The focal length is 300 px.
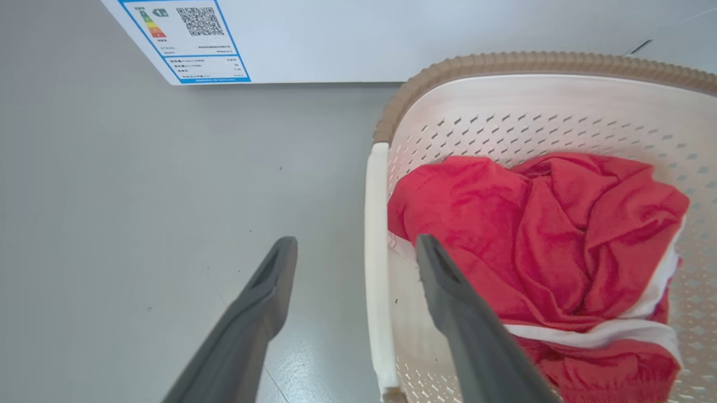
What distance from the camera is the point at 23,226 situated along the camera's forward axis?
35.0cm

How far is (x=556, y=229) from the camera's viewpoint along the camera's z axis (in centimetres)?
25.6

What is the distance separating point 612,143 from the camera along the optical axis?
258mm

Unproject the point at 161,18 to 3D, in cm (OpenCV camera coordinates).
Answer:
(-15.7, -14.6, 23.5)

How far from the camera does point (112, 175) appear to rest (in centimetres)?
36.4

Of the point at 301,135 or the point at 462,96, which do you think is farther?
the point at 301,135

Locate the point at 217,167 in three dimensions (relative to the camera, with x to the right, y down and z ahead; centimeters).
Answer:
(-17.2, -4.1, 36.7)

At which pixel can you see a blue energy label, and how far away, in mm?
[185,33], 253 mm

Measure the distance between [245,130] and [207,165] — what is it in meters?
0.062

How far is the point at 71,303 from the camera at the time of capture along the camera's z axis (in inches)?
12.85

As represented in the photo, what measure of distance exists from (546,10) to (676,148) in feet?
0.517

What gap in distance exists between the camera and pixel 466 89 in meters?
0.213

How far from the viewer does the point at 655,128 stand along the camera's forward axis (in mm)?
236

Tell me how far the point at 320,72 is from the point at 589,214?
28.0 centimetres

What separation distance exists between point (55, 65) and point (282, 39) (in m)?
0.377

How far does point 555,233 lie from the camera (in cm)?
25.5

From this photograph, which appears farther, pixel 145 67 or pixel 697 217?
pixel 145 67

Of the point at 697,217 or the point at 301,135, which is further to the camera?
the point at 301,135
